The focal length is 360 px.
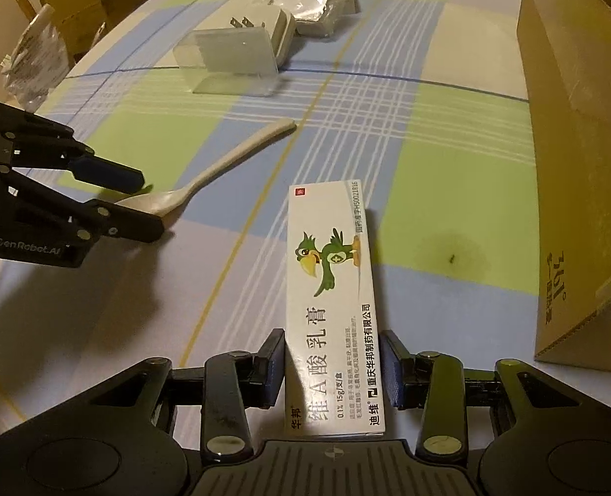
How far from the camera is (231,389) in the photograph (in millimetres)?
80

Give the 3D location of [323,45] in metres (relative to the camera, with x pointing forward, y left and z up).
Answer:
(0.316, -0.014, 0.194)

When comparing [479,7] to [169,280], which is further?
[479,7]

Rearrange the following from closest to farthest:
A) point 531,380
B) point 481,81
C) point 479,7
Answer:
1. point 531,380
2. point 481,81
3. point 479,7

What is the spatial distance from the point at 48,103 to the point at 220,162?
0.355 metres

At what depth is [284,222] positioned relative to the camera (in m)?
0.217

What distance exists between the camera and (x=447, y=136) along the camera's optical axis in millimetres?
233

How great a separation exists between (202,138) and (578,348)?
27.9cm

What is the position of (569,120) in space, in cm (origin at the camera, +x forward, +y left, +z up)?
(14.0, -12.8, 6.4)

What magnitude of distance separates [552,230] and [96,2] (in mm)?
1298

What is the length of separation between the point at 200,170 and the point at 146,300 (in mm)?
101

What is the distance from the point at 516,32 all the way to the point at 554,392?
0.378 metres

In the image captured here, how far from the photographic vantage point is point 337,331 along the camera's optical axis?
137mm

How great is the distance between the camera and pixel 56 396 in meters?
0.184

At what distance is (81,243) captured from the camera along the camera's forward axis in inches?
6.00

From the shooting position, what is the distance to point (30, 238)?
0.424 feet

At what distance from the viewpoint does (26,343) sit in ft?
0.681

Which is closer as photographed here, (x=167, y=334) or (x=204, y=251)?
(x=167, y=334)

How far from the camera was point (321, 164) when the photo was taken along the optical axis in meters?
0.236

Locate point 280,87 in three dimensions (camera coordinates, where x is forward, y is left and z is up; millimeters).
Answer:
(292, 23, 135)

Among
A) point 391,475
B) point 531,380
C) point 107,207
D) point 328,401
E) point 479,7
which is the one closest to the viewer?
point 391,475

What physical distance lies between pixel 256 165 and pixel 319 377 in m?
0.161

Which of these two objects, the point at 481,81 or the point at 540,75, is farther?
the point at 481,81
